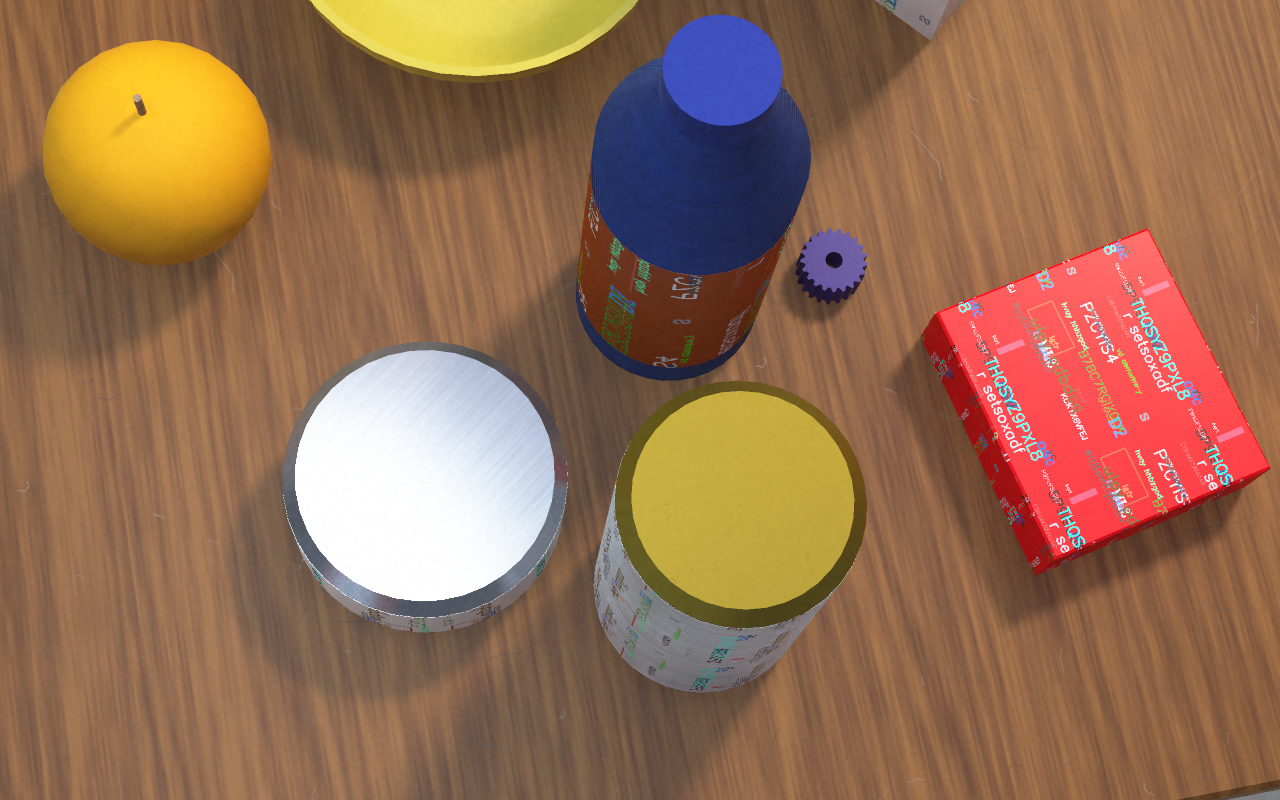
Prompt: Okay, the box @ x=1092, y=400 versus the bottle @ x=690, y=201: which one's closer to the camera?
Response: bottle

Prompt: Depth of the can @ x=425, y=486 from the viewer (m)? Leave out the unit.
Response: 0.646

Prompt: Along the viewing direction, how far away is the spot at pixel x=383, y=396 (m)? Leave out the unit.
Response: 0.653

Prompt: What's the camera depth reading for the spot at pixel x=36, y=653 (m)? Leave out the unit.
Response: 0.660

